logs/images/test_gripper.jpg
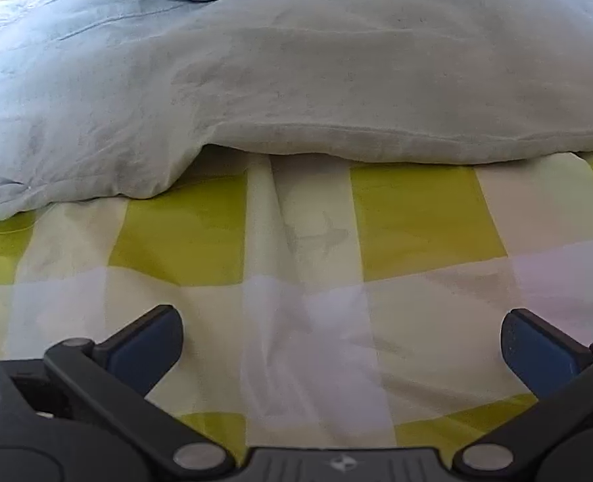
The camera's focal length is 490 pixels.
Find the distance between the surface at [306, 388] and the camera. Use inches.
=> 6.2
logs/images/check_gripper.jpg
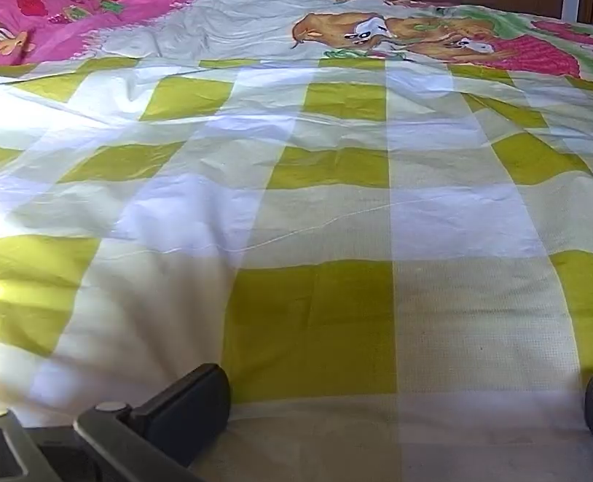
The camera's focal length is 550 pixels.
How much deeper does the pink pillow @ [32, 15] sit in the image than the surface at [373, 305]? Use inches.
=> 18.3
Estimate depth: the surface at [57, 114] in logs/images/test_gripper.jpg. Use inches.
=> 9.6
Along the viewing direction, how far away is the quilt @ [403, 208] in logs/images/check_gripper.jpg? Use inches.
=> 8.5
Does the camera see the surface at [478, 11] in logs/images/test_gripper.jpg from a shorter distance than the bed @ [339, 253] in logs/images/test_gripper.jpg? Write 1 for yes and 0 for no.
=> 0
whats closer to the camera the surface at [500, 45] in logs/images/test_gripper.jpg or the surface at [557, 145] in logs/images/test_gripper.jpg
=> surface at [557, 145] in logs/images/test_gripper.jpg
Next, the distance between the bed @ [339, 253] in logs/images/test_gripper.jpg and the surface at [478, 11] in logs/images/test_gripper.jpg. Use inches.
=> 8.2
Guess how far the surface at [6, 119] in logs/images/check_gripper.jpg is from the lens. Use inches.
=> 13.0
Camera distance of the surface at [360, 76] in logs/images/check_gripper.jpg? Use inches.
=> 15.7
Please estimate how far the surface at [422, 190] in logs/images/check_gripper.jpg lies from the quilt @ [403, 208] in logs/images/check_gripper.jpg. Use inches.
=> 0.8
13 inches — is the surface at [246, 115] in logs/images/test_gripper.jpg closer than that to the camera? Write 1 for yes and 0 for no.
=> 1
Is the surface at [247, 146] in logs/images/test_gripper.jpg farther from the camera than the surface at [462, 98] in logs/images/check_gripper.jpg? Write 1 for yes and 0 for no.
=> 0
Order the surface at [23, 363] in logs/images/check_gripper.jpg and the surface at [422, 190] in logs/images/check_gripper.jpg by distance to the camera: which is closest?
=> surface at [23, 363] in logs/images/check_gripper.jpg
